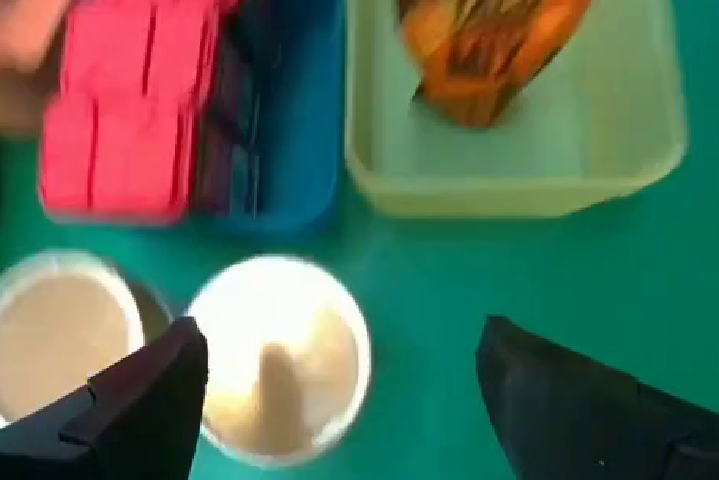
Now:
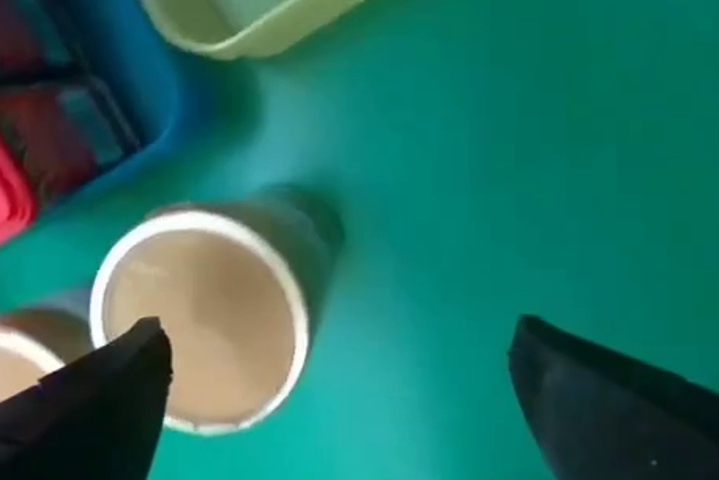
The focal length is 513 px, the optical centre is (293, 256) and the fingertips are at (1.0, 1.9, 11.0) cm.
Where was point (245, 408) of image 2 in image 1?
[277, 446]
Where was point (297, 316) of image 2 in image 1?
[360, 380]
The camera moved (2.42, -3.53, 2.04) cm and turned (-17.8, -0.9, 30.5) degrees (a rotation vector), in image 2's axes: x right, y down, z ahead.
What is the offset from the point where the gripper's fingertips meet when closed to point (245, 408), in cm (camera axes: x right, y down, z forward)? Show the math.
Match in image 1: (277, 446)
Lens distortion: small
With the camera's turn undone = (277, 446) rotated by (17.8, 0.9, -30.5) degrees = (338, 267)
Shift in y = 267 - 408 = -141 px
Pixels from centre = 267 - 256 = 11 px
Depth = (focal length × move down - pixels from centre × move ahead) / shift = (513 × (-3.53) - 11 × 2.04) / (-141) = (-1810.89 - 22.44) / (-141) = -1833.33 / (-141) = 13.0 cm
Right of the camera = (x - centre x) × depth / focal length = (245 - 293) × 13.0 / 513 = -1.2 cm
Down from the camera = (y - centre y) × depth / focal length = (408 - 256) × 13.0 / 513 = 3.9 cm
Offset = (right, down, depth) - fingertips = (-1.2, 3.9, 13.0) - (1.0, 1.9, 11.0) = (-2.2, 2.0, 2.0) cm
Between the fingers? no
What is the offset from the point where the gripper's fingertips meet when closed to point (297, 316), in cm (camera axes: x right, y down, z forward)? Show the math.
Match in image 1: (360, 380)
Lens distortion: small
With the camera's turn undone = (360, 380) rotated by (17.8, 0.9, -30.5) degrees = (379, 173)
Shift in y = 173 - 316 = -143 px
Pixels from centre = 173 - 256 = -83 px
Depth = (focal length × move down - pixels from centre × move ahead) / shift = (513 × (-3.53) - (-83) × 2.04) / (-143) = (-1810.89 - (-169.32)) / (-143) = -1641.57 / (-143) = 11.5 cm
Right of the camera = (x - centre x) × depth / focal length = (297 - 293) × 11.5 / 513 = 0.1 cm
Down from the camera = (y - centre y) × depth / focal length = (316 - 256) × 11.5 / 513 = 1.3 cm
Offset = (right, down, depth) - fingertips = (0.1, 1.3, 11.5) - (1.0, 1.9, 11.0) = (-0.9, -0.6, 0.5) cm
Between the fingers? maybe
